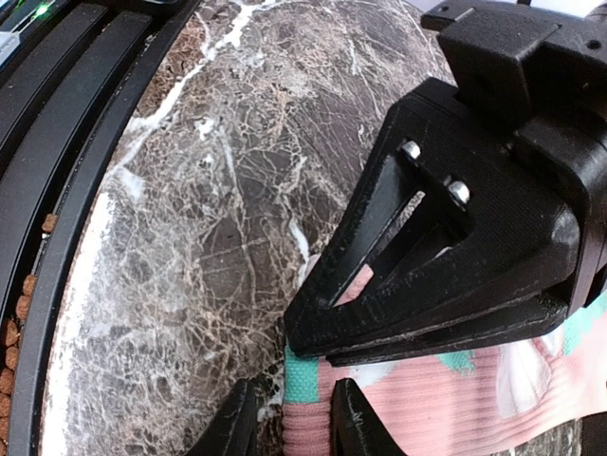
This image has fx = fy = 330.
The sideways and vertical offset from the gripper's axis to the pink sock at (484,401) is 0.085 m to the right and 0.033 m down.
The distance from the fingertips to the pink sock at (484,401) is 0.092 m.
